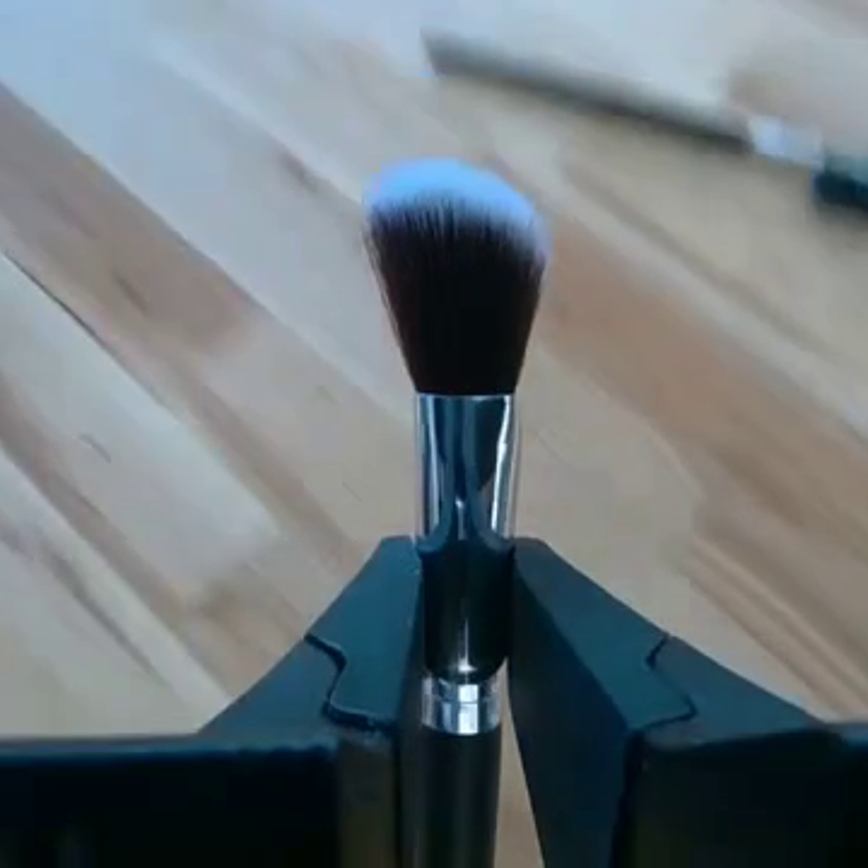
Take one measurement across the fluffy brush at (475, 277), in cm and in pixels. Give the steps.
Actual size: about 1.9 cm
Edges: (377, 277), (543, 277)
Size in pixels = 543 - 377 = 166 px
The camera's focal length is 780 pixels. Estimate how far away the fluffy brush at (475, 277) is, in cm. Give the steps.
Depth = focal length * actual size / size in pixels = 780 * 1.9 / 166 = 8.9 cm
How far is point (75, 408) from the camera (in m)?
0.241
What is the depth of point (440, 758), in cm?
9.5
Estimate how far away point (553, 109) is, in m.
0.237
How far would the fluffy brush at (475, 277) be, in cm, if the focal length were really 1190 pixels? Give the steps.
Depth = focal length * actual size / size in pixels = 1190 * 1.9 / 166 = 13.6 cm
